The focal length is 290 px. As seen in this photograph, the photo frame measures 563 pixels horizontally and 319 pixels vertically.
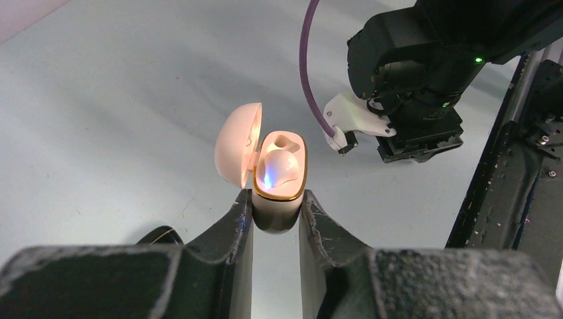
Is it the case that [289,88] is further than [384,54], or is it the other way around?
[289,88]

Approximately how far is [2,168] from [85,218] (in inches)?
5.18

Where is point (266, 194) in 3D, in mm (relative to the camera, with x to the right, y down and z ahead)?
(-7, 13, 112)

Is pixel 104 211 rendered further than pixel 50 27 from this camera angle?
No

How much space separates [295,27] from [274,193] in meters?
0.463

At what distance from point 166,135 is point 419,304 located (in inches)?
16.28

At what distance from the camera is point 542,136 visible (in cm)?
44.1

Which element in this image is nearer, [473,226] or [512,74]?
[473,226]

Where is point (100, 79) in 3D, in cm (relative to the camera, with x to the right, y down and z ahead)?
(-27.6, -12.1, 42.7)

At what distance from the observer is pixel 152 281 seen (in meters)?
0.034

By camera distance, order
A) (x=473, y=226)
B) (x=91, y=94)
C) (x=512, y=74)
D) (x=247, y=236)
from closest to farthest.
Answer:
(x=247, y=236), (x=473, y=226), (x=91, y=94), (x=512, y=74)

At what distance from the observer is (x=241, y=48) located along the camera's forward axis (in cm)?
47.3

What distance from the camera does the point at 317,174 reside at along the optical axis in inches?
15.73

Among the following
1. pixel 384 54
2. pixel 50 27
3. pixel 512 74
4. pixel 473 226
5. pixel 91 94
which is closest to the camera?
pixel 384 54

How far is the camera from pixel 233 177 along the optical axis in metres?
0.119

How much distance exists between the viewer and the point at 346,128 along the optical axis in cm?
30.8

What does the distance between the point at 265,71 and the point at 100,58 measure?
0.257 m

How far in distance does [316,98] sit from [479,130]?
0.268 meters

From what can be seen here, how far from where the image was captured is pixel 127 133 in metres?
0.398

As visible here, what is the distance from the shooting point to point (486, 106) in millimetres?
476

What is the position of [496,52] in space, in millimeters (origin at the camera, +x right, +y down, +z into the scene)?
(156, -78, 206)

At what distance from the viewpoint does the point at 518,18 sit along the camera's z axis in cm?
18.5

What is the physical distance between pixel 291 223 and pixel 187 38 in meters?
0.447
